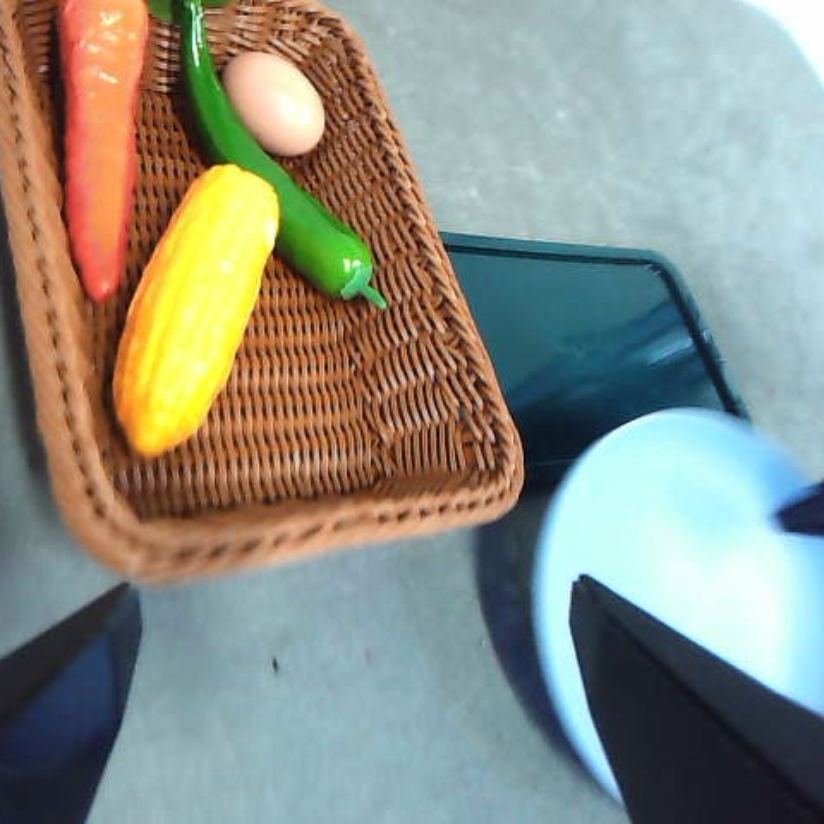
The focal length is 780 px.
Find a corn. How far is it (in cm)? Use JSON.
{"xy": [193, 306], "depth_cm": 30.6}
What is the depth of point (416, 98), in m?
0.542
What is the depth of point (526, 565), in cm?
40.2
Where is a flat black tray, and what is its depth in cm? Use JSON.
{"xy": [587, 344], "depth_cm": 50.7}
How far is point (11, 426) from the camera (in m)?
0.310
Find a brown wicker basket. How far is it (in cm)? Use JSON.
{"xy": [311, 517], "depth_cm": 27.9}
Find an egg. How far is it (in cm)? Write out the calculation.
Position in the image: (273, 100)
Endpoints: (242, 54), (311, 150)
Apparent size = √((311 − 242)² + (150 − 54)²) = 118 px
Real size ≈ 5.8 cm
Distance from the camera = focal length × real size ÷ apparent size = 780 × 5.8 ÷ 118 = 38.3 cm
